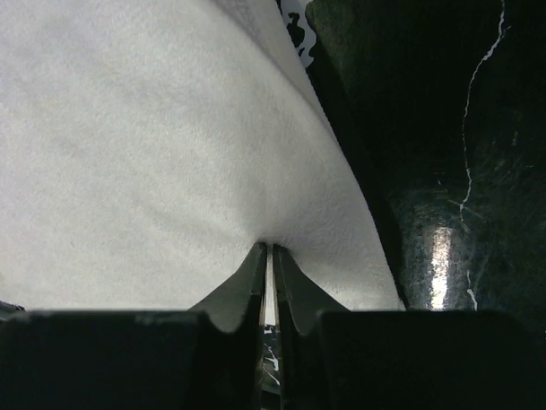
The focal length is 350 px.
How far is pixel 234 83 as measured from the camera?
4.06 inches

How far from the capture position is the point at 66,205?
0.595ft

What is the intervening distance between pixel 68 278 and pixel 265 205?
184 millimetres

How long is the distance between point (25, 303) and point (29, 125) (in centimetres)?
23.0

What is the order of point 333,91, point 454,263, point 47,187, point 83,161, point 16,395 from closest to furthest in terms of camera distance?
point 16,395 < point 333,91 < point 454,263 < point 83,161 < point 47,187

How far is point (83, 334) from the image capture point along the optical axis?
0.03 m

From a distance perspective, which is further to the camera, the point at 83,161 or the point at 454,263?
the point at 83,161

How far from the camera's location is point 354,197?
11.6cm

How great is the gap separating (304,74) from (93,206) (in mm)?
129

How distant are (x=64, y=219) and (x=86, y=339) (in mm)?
186

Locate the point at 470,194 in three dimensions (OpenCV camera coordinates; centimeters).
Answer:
(5.9, -0.3, 10.4)

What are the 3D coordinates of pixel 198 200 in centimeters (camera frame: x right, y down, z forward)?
(-2.9, -0.2, 13.9)

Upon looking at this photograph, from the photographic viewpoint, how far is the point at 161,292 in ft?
0.67

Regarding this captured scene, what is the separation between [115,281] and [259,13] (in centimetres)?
18.4

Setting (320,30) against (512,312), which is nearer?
(320,30)

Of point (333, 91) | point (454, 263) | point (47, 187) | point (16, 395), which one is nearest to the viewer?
point (16, 395)

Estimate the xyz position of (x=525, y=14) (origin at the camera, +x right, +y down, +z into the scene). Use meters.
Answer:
(0.054, -0.040, 0.074)

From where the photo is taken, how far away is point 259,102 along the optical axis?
10.5 centimetres

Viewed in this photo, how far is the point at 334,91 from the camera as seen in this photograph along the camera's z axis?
10.0cm

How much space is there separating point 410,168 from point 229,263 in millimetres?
89

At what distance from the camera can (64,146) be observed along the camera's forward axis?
15.0 centimetres

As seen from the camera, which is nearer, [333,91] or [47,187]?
[333,91]

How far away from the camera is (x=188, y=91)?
110mm
